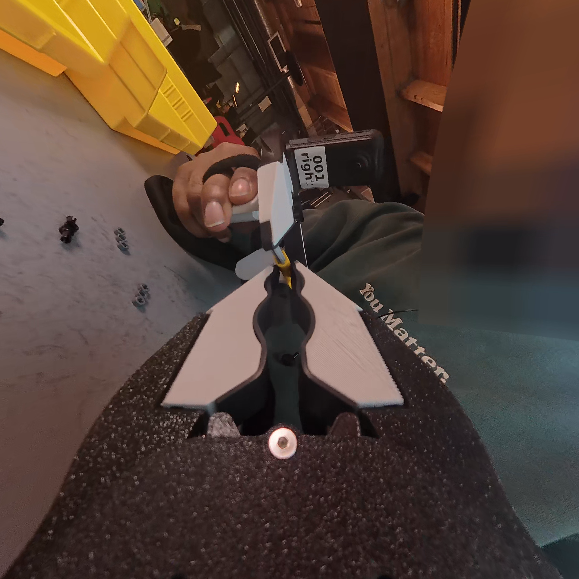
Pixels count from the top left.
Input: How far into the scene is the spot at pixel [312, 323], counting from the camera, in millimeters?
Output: Somewhere near 93 mm.
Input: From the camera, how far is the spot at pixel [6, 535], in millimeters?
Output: I'd estimate 78 mm.
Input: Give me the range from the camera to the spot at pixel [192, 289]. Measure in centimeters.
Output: The spot at pixel [192, 289] sits about 25.5 cm away.
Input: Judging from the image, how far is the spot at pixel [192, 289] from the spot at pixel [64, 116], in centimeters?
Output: They're about 20.7 cm apart.
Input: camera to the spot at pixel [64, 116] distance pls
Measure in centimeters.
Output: 23.7 cm from the camera.
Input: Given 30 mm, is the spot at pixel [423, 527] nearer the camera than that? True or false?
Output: False
